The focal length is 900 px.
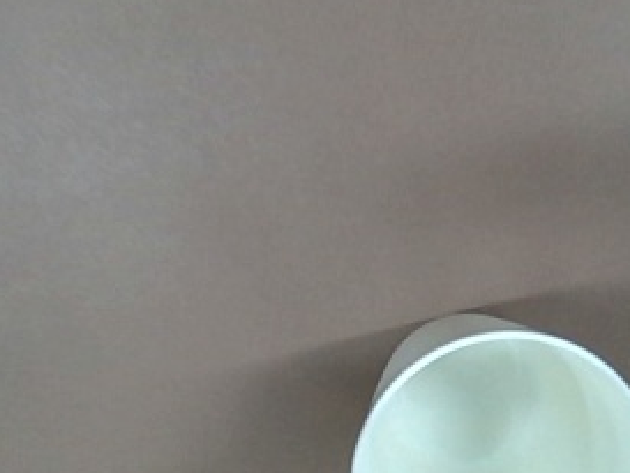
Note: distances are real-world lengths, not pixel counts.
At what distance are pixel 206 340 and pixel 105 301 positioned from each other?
3.7cm

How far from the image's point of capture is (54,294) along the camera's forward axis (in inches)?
12.21

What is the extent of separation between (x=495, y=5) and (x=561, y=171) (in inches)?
2.35

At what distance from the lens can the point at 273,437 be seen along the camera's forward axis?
31.1 centimetres

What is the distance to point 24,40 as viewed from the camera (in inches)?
11.90

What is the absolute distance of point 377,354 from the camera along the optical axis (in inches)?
12.08

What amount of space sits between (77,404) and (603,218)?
192 mm

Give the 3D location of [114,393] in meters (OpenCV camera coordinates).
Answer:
(-0.069, 0.054, 0.313)

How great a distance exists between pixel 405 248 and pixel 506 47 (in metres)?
0.075

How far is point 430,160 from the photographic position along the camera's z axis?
0.300 metres

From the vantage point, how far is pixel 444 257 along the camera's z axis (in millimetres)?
302

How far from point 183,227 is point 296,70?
0.065 metres

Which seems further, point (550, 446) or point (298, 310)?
point (298, 310)

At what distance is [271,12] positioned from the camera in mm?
297

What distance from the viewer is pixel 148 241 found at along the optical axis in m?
0.307

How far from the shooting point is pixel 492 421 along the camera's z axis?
304mm

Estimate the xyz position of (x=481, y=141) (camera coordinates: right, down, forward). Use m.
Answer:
(0.056, -0.032, 0.298)

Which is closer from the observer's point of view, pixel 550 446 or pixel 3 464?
pixel 550 446

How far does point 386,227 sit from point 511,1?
8.6cm

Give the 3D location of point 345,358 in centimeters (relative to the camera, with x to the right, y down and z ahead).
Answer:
(1.1, 4.2, 30.7)
